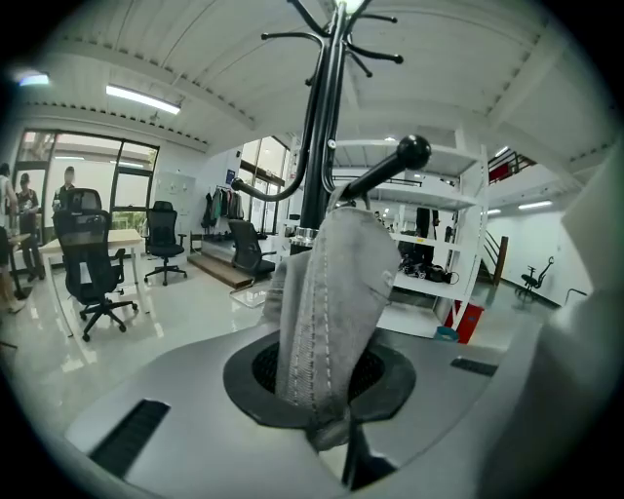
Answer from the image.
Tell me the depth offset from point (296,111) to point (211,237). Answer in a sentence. Subtracting the depth of point (296,111) from that of point (211,237) gives 1.68 metres.
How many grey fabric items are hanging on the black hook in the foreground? There is one grey fabric item hanging on the hook.
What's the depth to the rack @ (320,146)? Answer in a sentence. The rack @ (320,146) lies at roughly 0.16 metres from the camera.
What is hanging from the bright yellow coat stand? The stand is black, and a grey fabric item hangs from it.
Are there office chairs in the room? Yes, there are black office chairs.
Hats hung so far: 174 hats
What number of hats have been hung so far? So far, 174 hats have been hung.
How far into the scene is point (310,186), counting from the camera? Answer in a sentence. Relative to the camera, point (310,186) sits at a depth of 0.17 metres.
